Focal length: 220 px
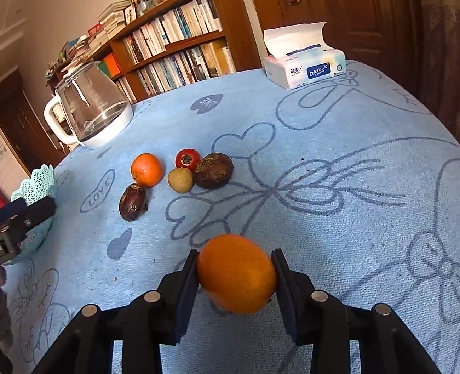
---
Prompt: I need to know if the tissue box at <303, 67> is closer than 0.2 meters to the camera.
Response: No.

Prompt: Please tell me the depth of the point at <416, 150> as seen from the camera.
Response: 0.162 meters.

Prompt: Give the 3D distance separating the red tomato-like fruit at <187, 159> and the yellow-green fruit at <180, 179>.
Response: 0.027 meters.

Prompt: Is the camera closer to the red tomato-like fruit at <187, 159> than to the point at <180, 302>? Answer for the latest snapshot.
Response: No.

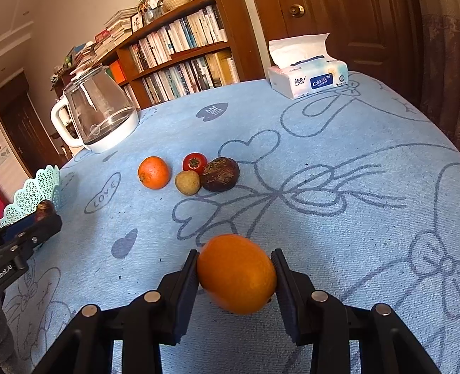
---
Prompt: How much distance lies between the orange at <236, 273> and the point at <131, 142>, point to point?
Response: 0.378 meters.

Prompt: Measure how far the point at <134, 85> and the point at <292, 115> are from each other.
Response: 1.397 meters.

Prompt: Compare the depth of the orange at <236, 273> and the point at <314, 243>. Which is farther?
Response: The point at <314, 243>.

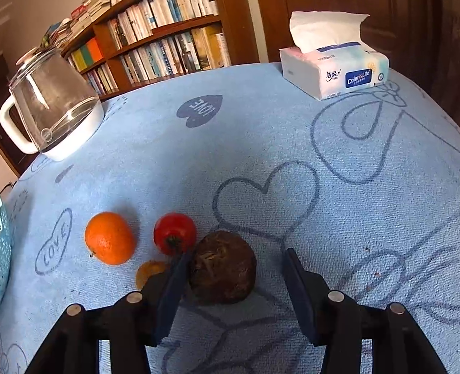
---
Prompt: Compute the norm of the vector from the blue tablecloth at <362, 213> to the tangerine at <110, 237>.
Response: 0.166 meters.

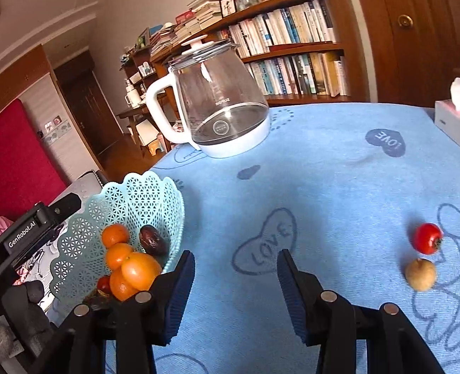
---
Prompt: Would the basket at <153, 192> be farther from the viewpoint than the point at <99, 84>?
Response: No.

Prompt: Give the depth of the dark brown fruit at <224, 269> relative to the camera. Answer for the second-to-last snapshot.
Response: 0.105 meters.

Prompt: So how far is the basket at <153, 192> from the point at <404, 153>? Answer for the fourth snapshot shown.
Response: 0.349 meters.

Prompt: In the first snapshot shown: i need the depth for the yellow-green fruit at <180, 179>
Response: 0.209 meters.

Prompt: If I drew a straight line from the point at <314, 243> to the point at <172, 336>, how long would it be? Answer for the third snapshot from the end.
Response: 0.118 meters.

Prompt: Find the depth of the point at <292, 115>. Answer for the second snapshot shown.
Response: 0.286 meters.

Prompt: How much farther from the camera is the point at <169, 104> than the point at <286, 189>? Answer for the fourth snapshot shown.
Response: 1.830 meters.

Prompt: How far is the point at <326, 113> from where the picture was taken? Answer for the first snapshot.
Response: 0.244 meters.

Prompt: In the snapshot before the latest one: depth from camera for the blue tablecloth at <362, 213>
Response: 0.124 meters.

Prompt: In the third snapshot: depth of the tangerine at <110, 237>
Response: 0.123 meters.

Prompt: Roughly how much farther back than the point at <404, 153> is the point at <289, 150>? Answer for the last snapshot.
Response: 0.095 meters.

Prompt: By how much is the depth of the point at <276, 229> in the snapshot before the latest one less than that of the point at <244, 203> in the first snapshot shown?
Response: 0.053 meters.

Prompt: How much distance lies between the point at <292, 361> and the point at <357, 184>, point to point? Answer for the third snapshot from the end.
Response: 0.152 meters.

